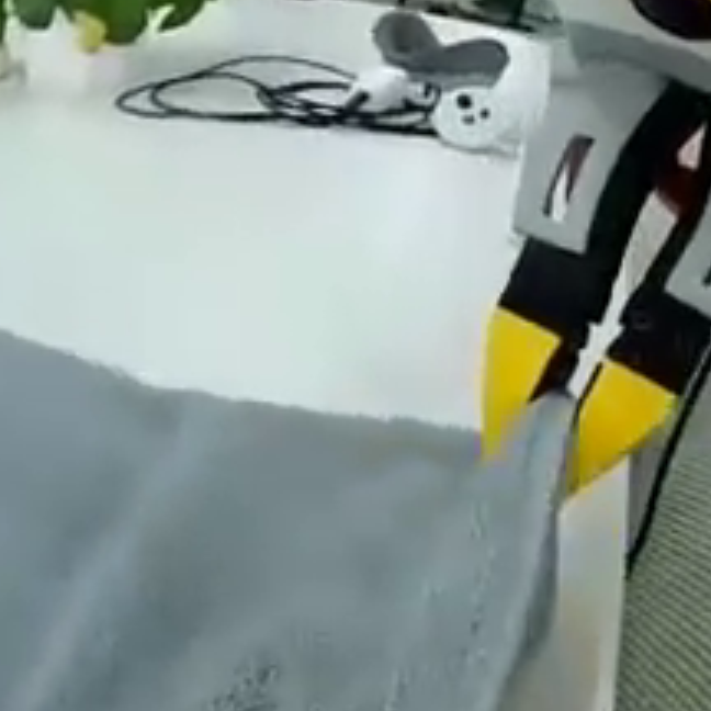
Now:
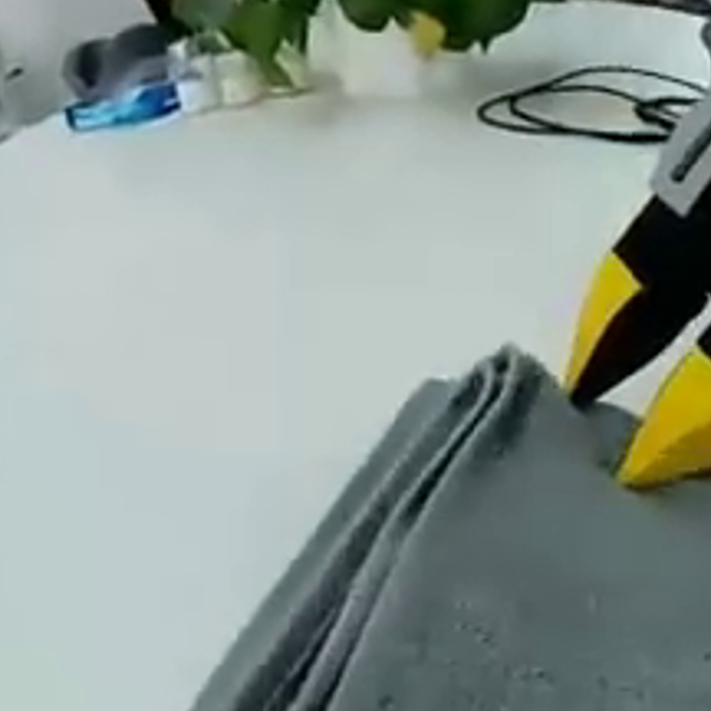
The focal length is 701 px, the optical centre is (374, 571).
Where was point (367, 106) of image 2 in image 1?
[39, 96]
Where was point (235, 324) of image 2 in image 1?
out of view
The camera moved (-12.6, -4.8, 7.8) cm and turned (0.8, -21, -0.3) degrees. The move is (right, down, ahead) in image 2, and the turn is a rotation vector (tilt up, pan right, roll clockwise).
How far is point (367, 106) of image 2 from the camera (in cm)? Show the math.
In image 1: (39, 96)
Lens distortion: too large to triangulate
Estimated depth ≈ 54.8 cm
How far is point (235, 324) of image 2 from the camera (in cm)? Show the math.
In image 1: out of view, so can't triangulate
Estimated depth ≈ 31.5 cm
